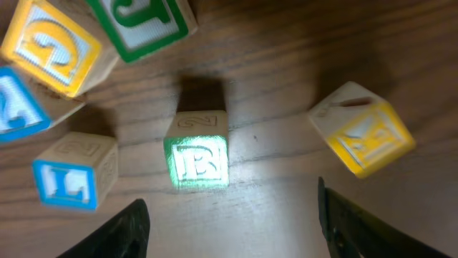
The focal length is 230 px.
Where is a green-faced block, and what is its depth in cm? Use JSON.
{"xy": [196, 138], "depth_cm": 11.0}
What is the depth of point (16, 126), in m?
0.106
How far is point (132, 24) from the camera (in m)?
0.087
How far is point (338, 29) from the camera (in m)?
0.116
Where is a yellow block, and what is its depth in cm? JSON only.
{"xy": [48, 46], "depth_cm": 9.0}
